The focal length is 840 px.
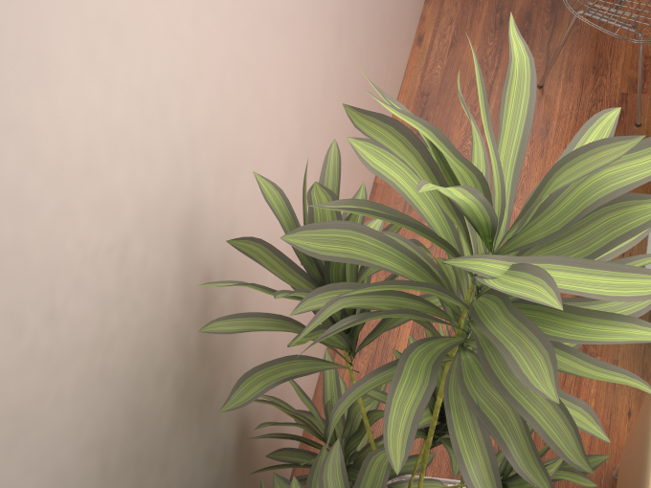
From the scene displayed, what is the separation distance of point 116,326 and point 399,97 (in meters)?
2.34

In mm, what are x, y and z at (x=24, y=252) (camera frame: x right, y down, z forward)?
(-460, 14, 1321)

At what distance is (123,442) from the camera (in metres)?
1.70

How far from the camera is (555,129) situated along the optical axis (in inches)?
137

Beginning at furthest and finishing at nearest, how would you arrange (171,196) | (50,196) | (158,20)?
1. (171,196)
2. (158,20)
3. (50,196)

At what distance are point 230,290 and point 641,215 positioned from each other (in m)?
1.23

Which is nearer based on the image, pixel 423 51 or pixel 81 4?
pixel 81 4

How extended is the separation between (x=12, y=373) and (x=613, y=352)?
2202mm

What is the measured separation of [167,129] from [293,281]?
1.29 ft

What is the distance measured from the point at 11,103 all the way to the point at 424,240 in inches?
87.2

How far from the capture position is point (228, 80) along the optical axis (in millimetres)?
1970

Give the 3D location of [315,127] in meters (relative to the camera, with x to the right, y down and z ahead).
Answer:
(-0.03, -0.36, 2.64)

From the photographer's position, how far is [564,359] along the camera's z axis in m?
1.29

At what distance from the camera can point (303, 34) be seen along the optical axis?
2.42 m

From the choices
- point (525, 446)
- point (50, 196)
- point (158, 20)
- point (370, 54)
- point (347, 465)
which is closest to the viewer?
point (525, 446)

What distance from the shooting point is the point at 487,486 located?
4.32ft

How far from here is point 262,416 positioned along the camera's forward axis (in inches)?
99.2

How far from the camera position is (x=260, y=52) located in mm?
2134

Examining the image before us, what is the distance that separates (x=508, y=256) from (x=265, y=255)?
661mm

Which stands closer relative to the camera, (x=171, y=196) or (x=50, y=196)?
(x=50, y=196)

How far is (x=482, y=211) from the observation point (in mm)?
1135

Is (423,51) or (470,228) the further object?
(423,51)

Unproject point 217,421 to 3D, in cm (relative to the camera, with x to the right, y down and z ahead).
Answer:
(-28, 46, 218)
